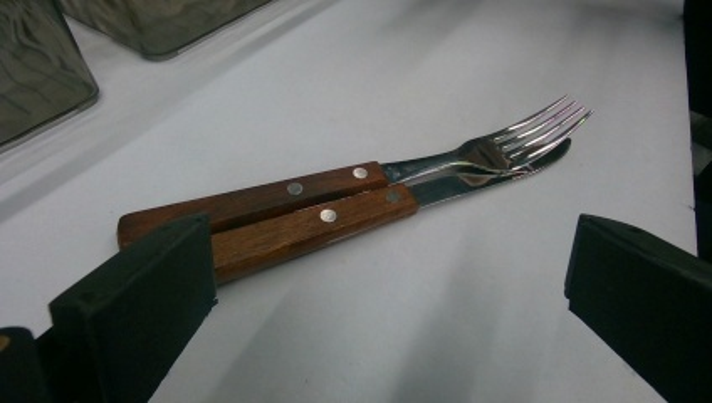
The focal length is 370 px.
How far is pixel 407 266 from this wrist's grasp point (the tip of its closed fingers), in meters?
0.03

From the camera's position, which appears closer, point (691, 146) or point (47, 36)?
point (47, 36)

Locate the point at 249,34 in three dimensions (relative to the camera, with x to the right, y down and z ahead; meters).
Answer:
(-0.064, -0.100, 0.216)

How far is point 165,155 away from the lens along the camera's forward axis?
0.504 ft

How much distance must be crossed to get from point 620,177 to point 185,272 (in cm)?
20.1

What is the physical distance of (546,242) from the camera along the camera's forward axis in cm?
15.1

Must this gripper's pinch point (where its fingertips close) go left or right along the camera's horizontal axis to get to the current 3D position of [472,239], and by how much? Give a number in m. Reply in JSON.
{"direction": "right", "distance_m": 0.037}

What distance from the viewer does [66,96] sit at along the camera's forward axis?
0.505ft

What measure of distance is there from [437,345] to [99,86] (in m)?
0.19

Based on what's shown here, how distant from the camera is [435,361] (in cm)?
11.6

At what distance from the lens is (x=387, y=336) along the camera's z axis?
0.12m

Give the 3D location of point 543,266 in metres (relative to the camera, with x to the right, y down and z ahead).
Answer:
(0.074, 0.026, 0.144)

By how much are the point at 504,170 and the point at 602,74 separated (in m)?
0.14

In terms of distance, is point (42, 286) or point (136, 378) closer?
point (136, 378)

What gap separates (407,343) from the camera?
0.12 m

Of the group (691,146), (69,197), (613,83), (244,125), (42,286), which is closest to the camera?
(42,286)

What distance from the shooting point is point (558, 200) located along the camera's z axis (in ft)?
0.55

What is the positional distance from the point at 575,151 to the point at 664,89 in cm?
11.3

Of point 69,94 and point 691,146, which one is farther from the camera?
point 691,146

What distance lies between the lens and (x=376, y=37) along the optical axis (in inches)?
9.16

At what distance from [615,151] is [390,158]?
0.13 m

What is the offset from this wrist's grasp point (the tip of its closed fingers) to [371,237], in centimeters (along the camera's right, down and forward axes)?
(-0.4, 0.7, 2.8)

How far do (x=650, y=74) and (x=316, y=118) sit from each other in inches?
9.36

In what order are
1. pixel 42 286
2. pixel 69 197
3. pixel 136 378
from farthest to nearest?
pixel 69 197 > pixel 42 286 > pixel 136 378

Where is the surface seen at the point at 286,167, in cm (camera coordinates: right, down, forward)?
(-3.0, -1.5, 15.8)

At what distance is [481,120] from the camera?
0.639 ft

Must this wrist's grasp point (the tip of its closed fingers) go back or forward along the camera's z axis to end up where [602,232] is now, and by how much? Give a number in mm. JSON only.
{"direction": "back", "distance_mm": 40}
